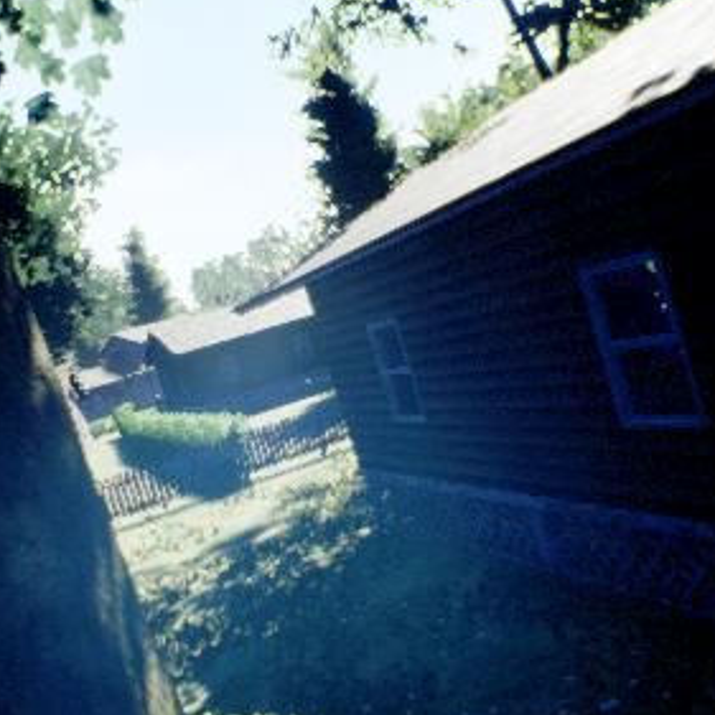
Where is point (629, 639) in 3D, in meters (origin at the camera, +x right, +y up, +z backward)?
(2.54, -2.71, -8.15)

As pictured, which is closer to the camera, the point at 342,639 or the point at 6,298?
the point at 6,298

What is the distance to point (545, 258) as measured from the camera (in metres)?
8.63

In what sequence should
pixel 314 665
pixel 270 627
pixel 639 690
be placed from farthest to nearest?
pixel 270 627 → pixel 314 665 → pixel 639 690

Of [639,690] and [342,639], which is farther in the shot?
[342,639]

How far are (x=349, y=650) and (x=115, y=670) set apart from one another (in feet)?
22.0

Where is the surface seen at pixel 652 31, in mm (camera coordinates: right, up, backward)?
(3379, 3792, -10206)

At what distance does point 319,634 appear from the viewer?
1016 cm

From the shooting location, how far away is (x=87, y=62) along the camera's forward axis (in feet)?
37.5

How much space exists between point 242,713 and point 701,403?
5.50 meters

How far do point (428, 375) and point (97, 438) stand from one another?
59304mm

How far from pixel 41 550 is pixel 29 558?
6 centimetres

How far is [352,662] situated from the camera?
30.2ft

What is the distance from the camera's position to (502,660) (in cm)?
842

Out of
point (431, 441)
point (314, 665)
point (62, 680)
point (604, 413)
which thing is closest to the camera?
point (62, 680)

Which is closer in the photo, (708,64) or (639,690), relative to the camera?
(708,64)

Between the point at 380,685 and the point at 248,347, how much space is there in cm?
4211

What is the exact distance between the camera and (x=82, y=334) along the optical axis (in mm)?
60165

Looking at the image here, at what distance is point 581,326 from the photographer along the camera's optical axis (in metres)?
8.45

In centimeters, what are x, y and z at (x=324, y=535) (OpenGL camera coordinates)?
(-66, -331, -1502)

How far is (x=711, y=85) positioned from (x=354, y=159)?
44433 millimetres

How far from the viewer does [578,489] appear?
30.4 ft

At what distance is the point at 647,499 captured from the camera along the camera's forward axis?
8.34m
